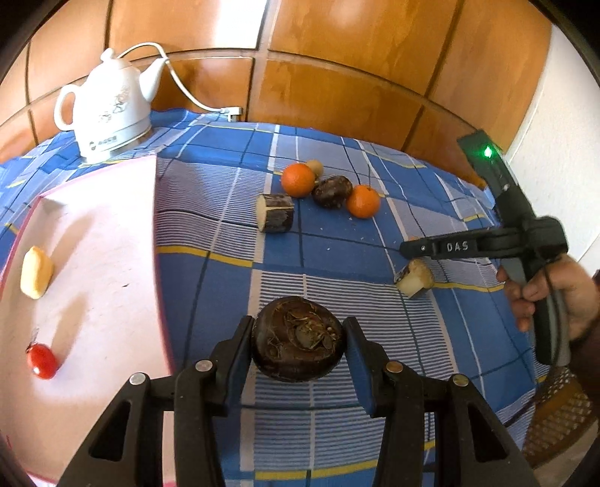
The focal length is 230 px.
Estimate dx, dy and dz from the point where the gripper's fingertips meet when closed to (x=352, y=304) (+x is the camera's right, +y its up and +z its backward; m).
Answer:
(0.044, -0.001, -0.051)

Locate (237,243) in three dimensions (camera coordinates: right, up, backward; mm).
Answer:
(-53, 15, -195)

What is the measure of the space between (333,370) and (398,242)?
0.174 meters

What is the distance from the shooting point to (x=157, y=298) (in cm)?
11.4

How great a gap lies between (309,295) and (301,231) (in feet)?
0.242

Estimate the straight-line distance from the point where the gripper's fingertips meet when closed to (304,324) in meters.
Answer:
0.031

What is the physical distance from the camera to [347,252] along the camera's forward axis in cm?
22.1

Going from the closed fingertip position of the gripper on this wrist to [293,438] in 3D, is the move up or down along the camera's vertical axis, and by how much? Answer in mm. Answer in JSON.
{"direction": "down", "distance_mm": 70}

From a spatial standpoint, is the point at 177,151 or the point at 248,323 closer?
the point at 248,323

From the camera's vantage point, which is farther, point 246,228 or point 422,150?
point 422,150

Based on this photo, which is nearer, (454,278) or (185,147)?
(454,278)

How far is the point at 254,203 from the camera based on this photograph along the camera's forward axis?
23.7cm

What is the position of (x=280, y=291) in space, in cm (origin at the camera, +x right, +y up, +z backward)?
(-1.3, -2.3, -17.4)

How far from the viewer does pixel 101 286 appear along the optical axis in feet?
0.434

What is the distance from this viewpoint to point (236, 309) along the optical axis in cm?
15.4

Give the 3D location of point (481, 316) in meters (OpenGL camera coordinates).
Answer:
(0.217, -0.065, -0.203)

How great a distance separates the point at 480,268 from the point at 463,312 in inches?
4.77

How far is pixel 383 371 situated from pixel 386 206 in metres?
0.272

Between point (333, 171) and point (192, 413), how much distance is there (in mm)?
340

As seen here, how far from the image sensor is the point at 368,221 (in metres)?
0.265

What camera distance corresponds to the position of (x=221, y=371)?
70 mm

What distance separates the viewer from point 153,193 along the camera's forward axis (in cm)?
16.9

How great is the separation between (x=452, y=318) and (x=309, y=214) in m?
0.189

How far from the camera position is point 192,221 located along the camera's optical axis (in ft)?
0.646

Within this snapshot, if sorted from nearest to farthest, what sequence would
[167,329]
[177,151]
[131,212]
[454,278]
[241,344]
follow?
1. [241,344]
2. [167,329]
3. [131,212]
4. [454,278]
5. [177,151]

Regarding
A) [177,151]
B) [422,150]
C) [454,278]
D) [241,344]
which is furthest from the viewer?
[422,150]

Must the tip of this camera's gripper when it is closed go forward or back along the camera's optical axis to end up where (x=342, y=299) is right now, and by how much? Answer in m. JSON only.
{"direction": "forward", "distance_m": 0.052}
